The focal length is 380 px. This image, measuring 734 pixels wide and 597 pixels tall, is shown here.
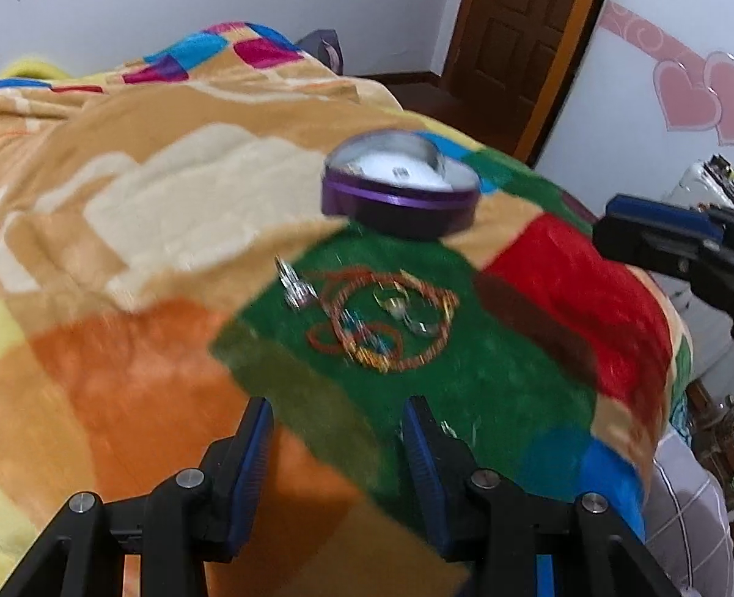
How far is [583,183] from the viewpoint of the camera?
3.478ft

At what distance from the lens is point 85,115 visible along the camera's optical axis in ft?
0.814

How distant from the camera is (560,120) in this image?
101.8 cm

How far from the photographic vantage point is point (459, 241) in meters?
0.232

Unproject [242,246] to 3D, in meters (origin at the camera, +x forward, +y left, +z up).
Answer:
(0.200, 0.069, 0.030)

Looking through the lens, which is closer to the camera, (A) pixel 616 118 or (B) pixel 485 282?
(B) pixel 485 282

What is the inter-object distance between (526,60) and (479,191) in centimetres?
186.5

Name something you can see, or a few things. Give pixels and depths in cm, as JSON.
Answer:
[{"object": "purple heart-shaped tin", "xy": [398, 194], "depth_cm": 21.2}]

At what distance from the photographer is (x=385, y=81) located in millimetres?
1871

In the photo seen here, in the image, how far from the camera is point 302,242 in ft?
0.700

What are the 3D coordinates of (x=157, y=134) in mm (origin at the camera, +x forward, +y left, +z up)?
(260, 174, 141)

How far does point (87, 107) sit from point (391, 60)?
6.354ft

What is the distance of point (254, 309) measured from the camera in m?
0.183

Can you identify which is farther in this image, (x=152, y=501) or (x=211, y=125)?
(x=211, y=125)

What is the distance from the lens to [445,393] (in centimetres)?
16.4

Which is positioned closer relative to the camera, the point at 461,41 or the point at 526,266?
the point at 526,266

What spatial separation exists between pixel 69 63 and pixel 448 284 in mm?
1447

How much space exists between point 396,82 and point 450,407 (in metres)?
2.196
